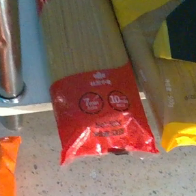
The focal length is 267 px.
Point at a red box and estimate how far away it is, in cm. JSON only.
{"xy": [90, 77], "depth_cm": 23.4}
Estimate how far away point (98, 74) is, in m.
0.237
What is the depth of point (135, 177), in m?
0.305
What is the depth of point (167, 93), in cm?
23.8
